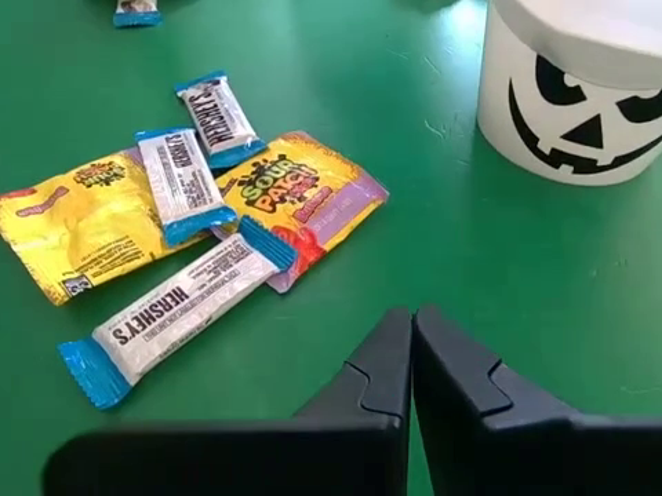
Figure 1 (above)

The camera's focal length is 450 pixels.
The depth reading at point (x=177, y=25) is 360 mm.
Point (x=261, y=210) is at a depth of 221 mm.
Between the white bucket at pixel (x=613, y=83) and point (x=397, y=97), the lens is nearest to the white bucket at pixel (x=613, y=83).
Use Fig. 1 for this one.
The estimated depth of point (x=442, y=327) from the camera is 88 mm.
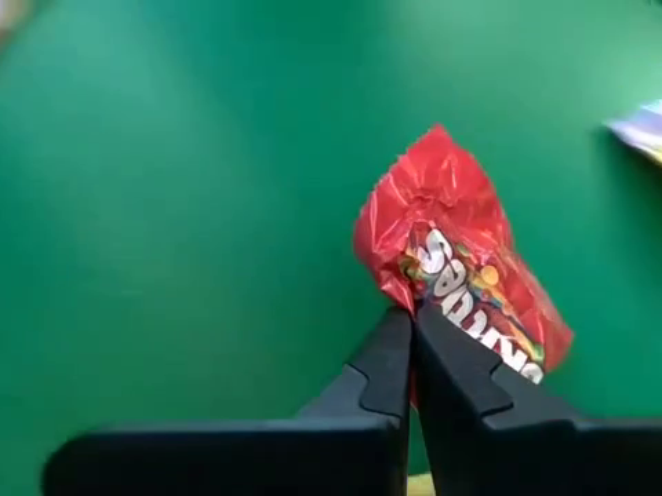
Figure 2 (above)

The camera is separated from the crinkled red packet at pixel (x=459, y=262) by 110 mm.
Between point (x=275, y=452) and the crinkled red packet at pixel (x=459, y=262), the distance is 85 mm.
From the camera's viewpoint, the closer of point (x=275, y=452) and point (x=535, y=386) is point (x=275, y=452).
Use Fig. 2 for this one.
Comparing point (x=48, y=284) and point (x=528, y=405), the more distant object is point (x=48, y=284).
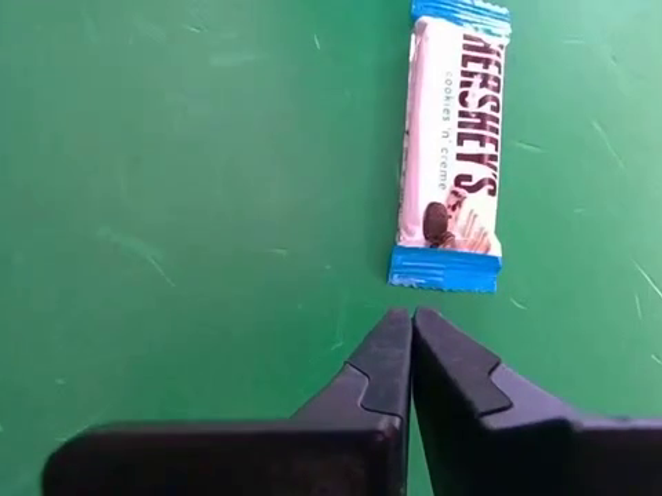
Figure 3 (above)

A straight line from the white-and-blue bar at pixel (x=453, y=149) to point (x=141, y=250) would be 94 mm long.
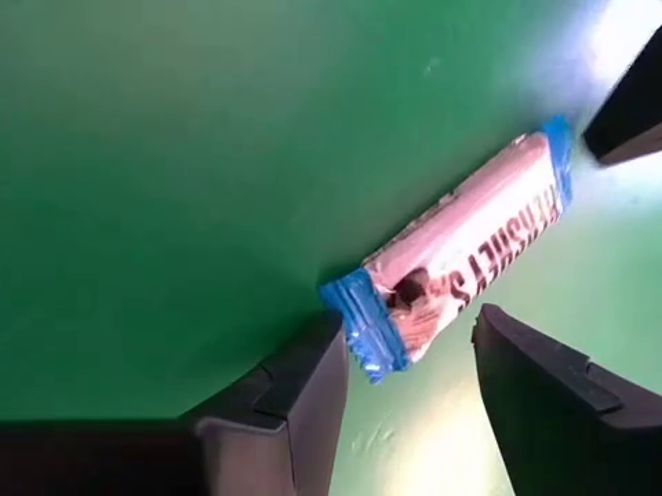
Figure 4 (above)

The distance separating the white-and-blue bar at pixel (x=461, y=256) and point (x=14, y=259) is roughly 88 mm.
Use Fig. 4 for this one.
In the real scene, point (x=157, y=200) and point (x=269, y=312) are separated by 31 mm, point to point.
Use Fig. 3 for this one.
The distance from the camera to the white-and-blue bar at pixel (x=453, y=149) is 127 mm.
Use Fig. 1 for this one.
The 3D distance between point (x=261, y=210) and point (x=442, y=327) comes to 148 mm.
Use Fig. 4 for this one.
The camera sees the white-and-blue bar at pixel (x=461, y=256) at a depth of 107 mm.
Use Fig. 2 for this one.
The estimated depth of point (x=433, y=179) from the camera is 114 mm.
